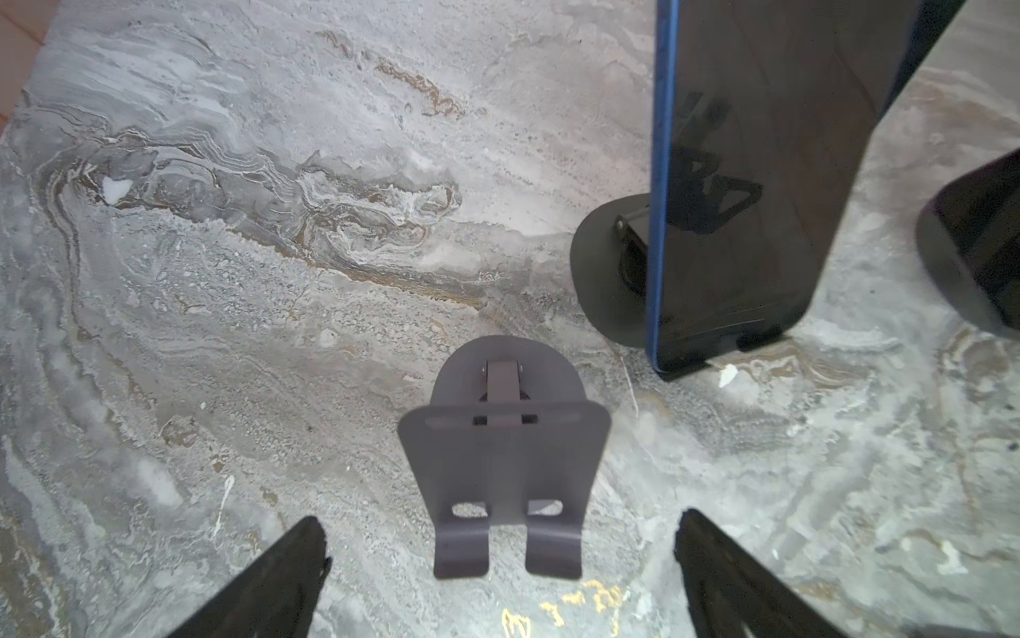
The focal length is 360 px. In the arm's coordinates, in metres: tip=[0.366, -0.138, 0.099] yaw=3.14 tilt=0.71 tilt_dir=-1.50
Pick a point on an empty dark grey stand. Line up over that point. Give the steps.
Empty dark grey stand: at (502, 459)
Where the gripper would land: (502, 507)
Offset right in the picture: about 0.001 m
Offset up in the picture: about 0.018 m
Picture right, in the arm's axes = (cos(yaw), sin(yaw)) = (cos(3.14), sin(3.14)) = (-1.000, 0.002)
Picture up, in the arm's axes = (-sin(yaw), cos(yaw)) = (-0.002, -1.000)
Move = offset right * picture right + offset up * picture up = 0.001 * (-1.000, 0.002) + 0.018 * (-0.002, -1.000) = (-0.001, -0.018) m
Target = tip + move = (0.366, -0.138) + (-0.001, -0.018) = (0.365, -0.156) m
Length of the move = sqrt((-0.001)^2 + (-0.018)^2) = 0.018 m
Lined up before the move (within 0.02 m)? 0.018 < 0.02, so yes
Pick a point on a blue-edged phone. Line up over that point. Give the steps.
Blue-edged phone: at (733, 182)
Where the gripper would land: (502, 507)
Offset right in the picture: about 0.074 m
Offset up in the picture: about 0.094 m
Picture right, in the arm's axes = (cos(yaw), sin(yaw)) = (cos(3.14), sin(3.14)) = (-1.000, 0.002)
Picture up, in the arm's axes = (-sin(yaw), cos(yaw)) = (-0.002, -1.000)
Move = offset right * picture right + offset up * picture up = 0.074 * (-1.000, 0.002) + 0.094 * (-0.002, -1.000) = (-0.074, -0.094) m
Target = tip + move = (0.366, -0.138) + (-0.074, -0.094) = (0.292, -0.232) m
Length of the move = sqrt((-0.074)^2 + (-0.094)^2) = 0.120 m
Lined up before the move (within 0.02 m)? 0.120 >= 0.02, so no
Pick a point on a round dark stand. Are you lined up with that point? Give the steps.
Round dark stand: at (607, 265)
Where the gripper would land: (502, 507)
Offset right in the picture: about 0.058 m
Offset up in the picture: about 0.108 m
Picture right, in the arm's axes = (cos(yaw), sin(yaw)) = (cos(3.14), sin(3.14)) = (-1.000, 0.002)
Picture up, in the arm's axes = (-sin(yaw), cos(yaw)) = (-0.002, -1.000)
Move = offset right * picture right + offset up * picture up = 0.058 * (-1.000, 0.002) + 0.108 * (-0.002, -1.000) = (-0.058, -0.108) m
Target = tip + move = (0.366, -0.138) + (-0.058, -0.108) = (0.308, -0.246) m
Length of the move = sqrt((-0.058)^2 + (-0.108)^2) = 0.123 m
Lined up (within 0.02 m)? 0.123 >= 0.02, so no
